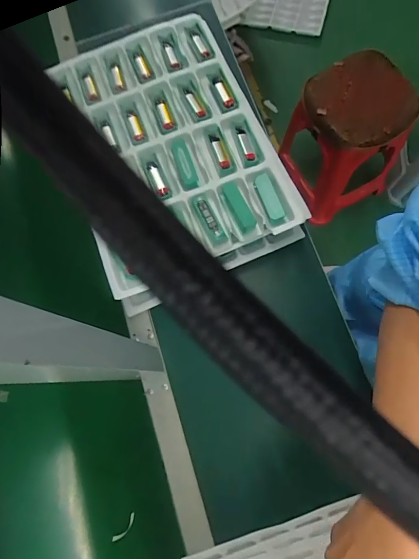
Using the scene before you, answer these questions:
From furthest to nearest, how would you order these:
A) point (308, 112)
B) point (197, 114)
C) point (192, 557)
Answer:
point (308, 112) → point (197, 114) → point (192, 557)

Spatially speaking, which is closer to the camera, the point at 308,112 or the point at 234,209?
the point at 234,209

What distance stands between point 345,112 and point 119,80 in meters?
0.670

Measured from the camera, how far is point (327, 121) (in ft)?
3.323

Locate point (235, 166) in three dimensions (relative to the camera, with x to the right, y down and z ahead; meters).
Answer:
(0.042, -0.180, 0.570)

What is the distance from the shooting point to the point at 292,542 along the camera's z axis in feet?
1.491

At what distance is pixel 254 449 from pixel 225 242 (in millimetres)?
368

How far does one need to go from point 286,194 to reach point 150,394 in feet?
1.237

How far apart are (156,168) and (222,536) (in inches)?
23.67

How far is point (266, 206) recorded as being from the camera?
551 millimetres

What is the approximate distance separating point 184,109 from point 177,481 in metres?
0.598

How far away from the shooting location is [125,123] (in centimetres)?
60.6

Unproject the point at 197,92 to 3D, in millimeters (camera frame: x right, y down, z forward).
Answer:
(-21, -321, 616)

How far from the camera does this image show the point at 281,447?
621 millimetres

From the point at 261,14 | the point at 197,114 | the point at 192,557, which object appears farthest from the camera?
the point at 261,14

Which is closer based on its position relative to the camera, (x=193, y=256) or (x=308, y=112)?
(x=193, y=256)

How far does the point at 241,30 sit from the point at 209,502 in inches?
65.32

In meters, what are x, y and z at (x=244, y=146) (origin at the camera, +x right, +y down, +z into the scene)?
(0.057, -0.215, 0.579)

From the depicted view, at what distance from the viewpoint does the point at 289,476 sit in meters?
0.606

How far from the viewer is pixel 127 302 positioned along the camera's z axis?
580 mm

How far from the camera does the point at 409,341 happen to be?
1.022 feet

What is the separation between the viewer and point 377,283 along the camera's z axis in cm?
35.7
